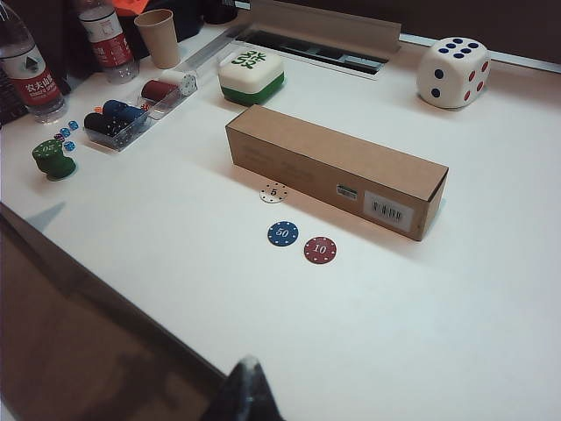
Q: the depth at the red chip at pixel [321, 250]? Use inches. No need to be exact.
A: 19
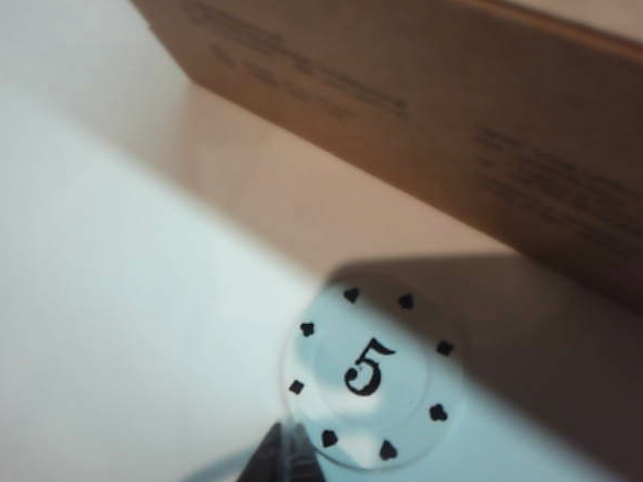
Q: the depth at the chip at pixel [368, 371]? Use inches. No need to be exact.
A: 4
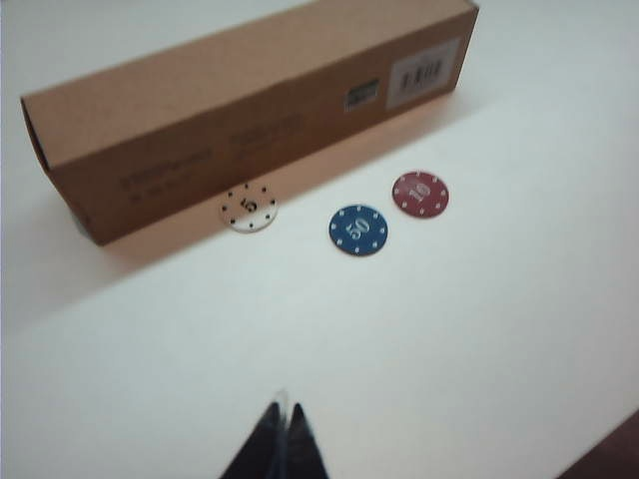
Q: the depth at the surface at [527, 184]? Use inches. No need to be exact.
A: 13
